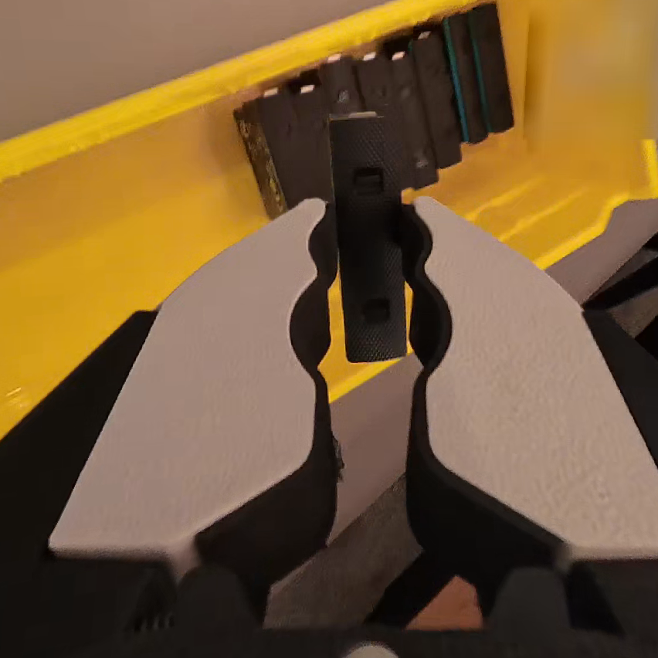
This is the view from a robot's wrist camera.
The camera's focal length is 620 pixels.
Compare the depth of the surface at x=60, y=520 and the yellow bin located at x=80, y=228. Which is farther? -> The yellow bin located at x=80, y=228.
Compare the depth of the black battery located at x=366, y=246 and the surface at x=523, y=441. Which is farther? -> The black battery located at x=366, y=246.
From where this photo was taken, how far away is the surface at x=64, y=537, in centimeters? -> 7.0 centimeters.
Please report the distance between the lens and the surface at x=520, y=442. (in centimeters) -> 7.5 centimeters.
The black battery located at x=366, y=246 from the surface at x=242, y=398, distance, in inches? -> 2.6 inches.
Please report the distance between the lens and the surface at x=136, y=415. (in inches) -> 3.2 inches.
